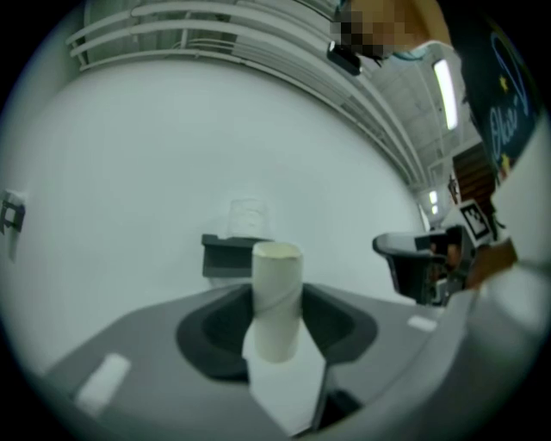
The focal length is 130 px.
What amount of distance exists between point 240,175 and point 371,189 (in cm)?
102.7

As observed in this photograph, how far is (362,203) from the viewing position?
0.75 m

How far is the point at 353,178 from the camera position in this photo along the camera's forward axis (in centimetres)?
80.1

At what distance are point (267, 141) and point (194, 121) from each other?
329 millimetres

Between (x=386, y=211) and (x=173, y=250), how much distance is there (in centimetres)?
143.3

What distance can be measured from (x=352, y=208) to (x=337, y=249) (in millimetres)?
297

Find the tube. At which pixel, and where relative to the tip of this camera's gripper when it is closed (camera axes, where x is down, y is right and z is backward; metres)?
(275, 297), offset (-0.004, -0.009, 0.034)

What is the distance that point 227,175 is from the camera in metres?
0.41

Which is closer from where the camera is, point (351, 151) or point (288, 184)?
point (288, 184)

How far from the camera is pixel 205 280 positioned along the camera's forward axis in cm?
29.6

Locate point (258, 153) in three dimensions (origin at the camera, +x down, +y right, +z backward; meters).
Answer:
(-0.272, -0.075, -0.491)

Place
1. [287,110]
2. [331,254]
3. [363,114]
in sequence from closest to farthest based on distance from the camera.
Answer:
[331,254], [287,110], [363,114]

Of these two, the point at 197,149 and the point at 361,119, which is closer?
the point at 197,149

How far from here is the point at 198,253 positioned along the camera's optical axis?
307mm

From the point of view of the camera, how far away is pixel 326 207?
1.884 feet

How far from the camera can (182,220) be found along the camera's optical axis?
0.31 meters

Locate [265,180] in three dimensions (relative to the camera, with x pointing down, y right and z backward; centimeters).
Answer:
(-14.8, -4.3, -46.6)

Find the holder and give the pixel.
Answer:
[225,254]

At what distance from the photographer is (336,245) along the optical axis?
531mm
